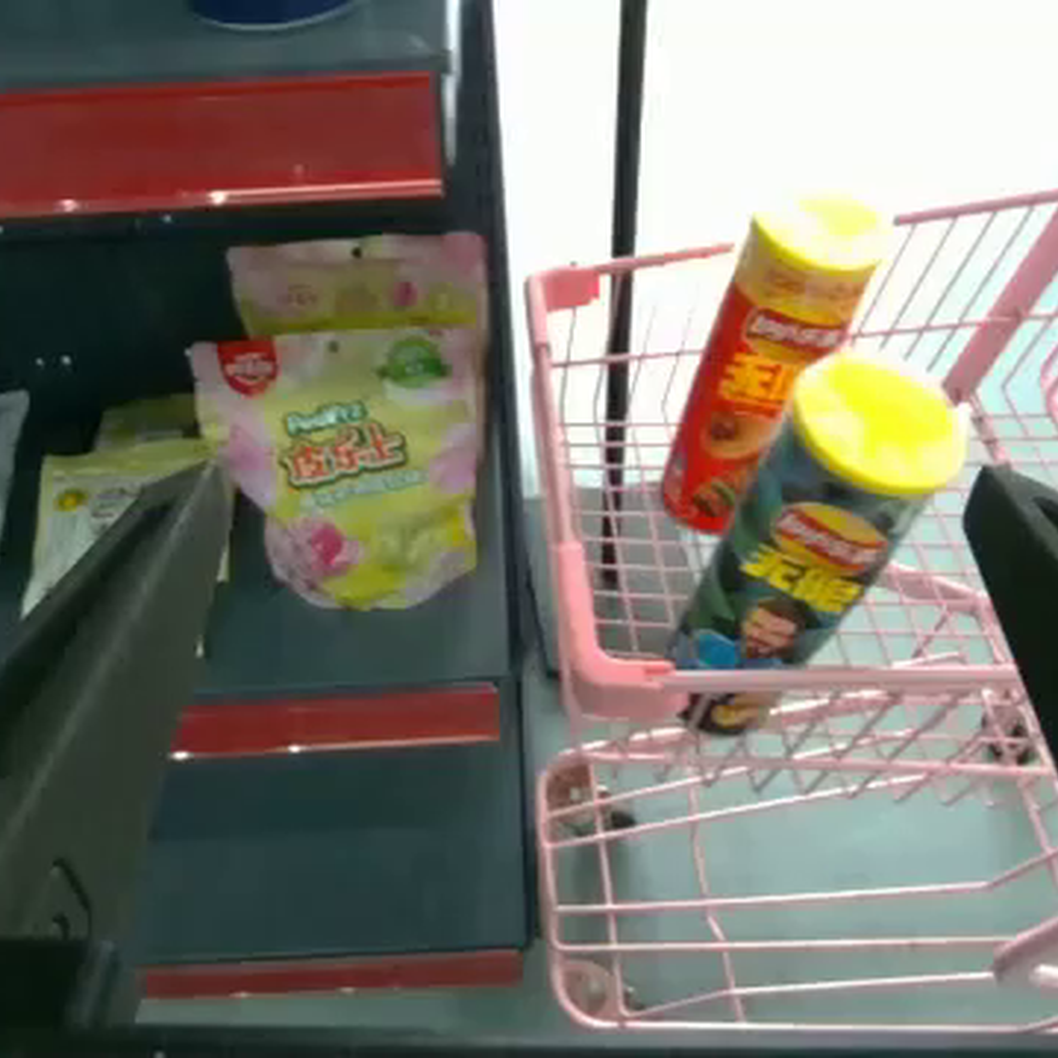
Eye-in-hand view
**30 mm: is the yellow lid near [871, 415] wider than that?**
Yes.

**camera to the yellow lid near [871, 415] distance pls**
About 368 mm from the camera.

